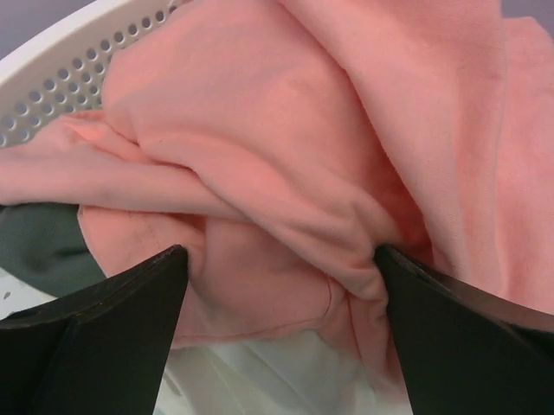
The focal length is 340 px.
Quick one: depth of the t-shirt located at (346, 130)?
about 0.128 m
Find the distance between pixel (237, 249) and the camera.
about 0.131 m
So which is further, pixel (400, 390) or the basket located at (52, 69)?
the basket located at (52, 69)
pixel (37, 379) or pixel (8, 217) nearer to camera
pixel (37, 379)
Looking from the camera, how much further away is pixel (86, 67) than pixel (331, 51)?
about 0.099 m
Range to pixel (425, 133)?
about 0.115 m
